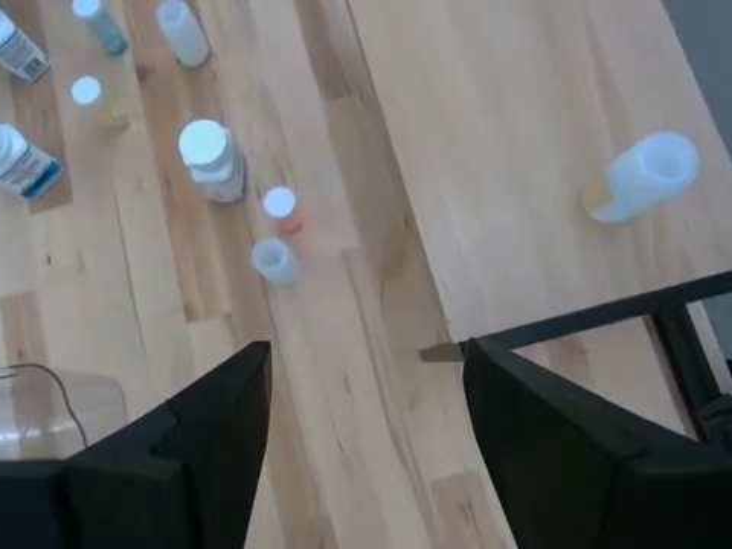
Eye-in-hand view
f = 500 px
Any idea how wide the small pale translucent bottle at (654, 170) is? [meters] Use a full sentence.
To grasp the small pale translucent bottle at (654, 170), the gripper must open about 0.033 meters.
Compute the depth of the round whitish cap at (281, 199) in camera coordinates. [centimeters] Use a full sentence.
The round whitish cap at (281, 199) has a depth from the camera of 41.1 centimeters.
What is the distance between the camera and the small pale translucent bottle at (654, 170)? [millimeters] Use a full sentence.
The camera is separated from the small pale translucent bottle at (654, 170) by 246 millimeters.
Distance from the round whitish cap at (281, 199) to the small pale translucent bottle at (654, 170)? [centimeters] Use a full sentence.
Measured point to point, the small pale translucent bottle at (654, 170) and the round whitish cap at (281, 199) are 25.9 centimeters apart.
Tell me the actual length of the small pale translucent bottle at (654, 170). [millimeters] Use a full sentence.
The longest visible dimension of the small pale translucent bottle at (654, 170) is 66 millimeters.
